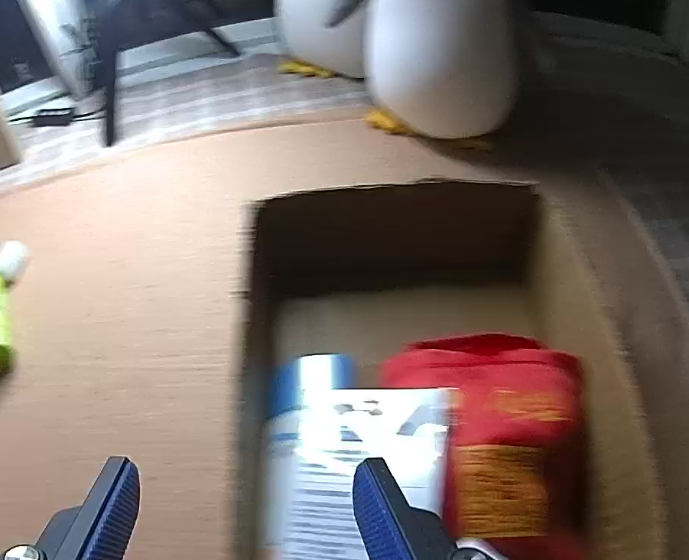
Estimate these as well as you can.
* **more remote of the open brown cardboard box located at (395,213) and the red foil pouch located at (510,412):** open brown cardboard box
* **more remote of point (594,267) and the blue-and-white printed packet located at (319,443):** point (594,267)
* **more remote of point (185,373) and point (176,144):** point (176,144)
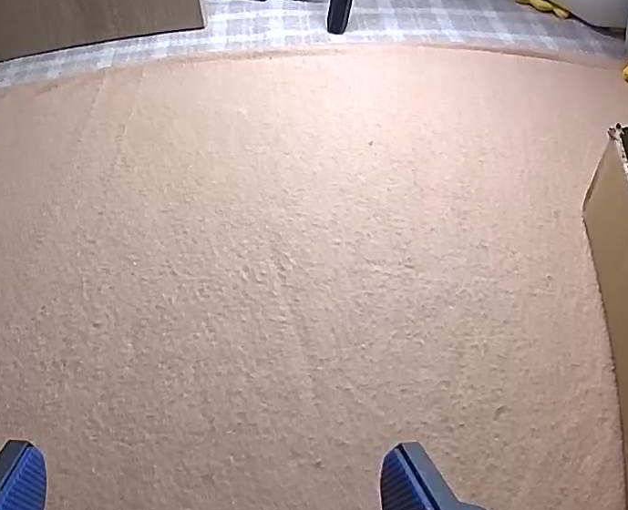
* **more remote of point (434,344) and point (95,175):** point (95,175)
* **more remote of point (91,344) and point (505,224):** point (505,224)
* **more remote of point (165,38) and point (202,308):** point (165,38)
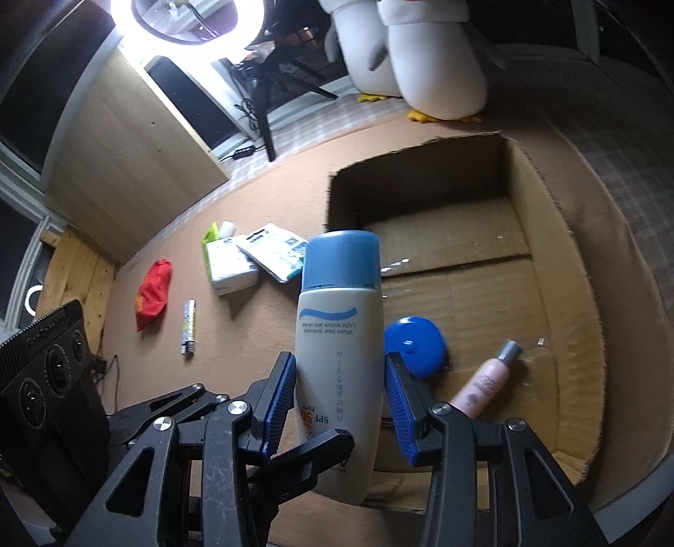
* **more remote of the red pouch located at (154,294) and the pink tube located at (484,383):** red pouch
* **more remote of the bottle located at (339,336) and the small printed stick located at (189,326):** small printed stick
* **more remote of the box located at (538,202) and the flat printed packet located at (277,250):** flat printed packet
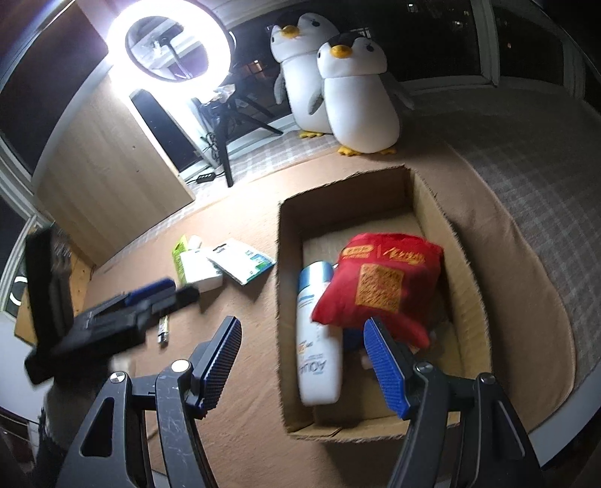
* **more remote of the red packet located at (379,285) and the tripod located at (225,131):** tripod
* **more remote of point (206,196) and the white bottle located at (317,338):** point (206,196)
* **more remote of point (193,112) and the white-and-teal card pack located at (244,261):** point (193,112)
